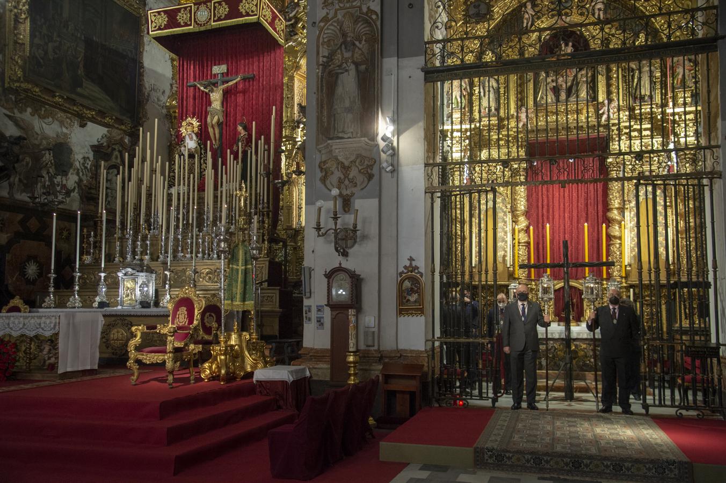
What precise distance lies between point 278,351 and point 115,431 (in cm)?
535

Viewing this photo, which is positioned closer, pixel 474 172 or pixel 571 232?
pixel 474 172

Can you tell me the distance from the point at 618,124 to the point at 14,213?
12.4 metres

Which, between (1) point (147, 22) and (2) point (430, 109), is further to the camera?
(1) point (147, 22)

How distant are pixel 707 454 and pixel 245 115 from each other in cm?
1459

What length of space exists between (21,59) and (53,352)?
8034 mm

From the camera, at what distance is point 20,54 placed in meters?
14.6

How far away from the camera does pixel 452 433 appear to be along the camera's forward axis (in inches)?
292

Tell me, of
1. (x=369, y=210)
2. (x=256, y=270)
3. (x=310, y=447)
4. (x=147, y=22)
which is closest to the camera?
(x=310, y=447)

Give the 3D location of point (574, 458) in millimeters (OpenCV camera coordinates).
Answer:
(2096, 2144, 6410)

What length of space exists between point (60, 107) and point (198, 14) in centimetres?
439

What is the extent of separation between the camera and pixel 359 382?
368 inches

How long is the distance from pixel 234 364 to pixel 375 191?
3.42 metres

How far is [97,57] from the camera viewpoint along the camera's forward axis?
16953mm

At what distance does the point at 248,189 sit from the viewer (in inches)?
568

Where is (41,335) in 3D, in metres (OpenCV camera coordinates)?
(-4.99, 1.46, 10.04)

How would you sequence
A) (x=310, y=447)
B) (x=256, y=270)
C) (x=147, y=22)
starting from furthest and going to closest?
(x=147, y=22), (x=256, y=270), (x=310, y=447)

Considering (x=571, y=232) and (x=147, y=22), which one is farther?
(x=147, y=22)

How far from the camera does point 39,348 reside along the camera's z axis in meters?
10.1

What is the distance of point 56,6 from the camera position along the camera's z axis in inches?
617

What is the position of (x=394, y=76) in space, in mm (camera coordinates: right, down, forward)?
(497, -2611, 10242)

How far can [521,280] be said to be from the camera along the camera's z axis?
13.8 metres

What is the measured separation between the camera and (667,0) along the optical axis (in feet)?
45.2
